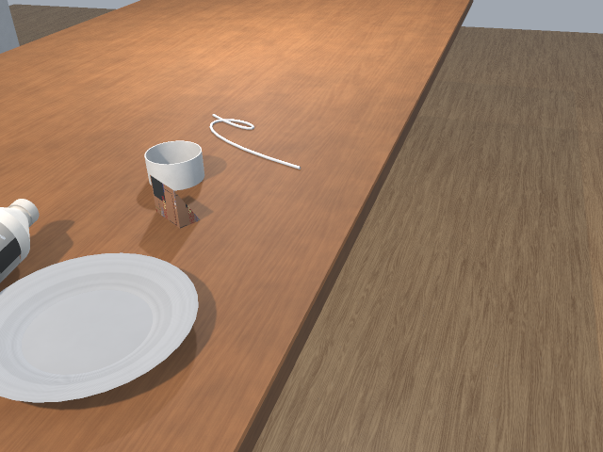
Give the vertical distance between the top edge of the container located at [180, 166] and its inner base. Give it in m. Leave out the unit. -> 0.033
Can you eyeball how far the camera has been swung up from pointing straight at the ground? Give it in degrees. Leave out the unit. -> 58
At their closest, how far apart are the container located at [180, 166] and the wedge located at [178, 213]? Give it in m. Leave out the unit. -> 0.034
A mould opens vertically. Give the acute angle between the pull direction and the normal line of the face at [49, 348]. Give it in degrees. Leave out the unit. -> 0
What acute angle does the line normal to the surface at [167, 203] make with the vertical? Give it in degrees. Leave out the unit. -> 90
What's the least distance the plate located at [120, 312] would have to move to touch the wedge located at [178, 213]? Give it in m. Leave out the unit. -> 0.081
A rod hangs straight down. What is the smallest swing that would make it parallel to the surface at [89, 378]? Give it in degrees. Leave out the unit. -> 69
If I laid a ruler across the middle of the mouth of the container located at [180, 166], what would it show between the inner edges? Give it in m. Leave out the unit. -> 0.070
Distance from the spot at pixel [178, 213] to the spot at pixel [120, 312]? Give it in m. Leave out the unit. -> 0.155
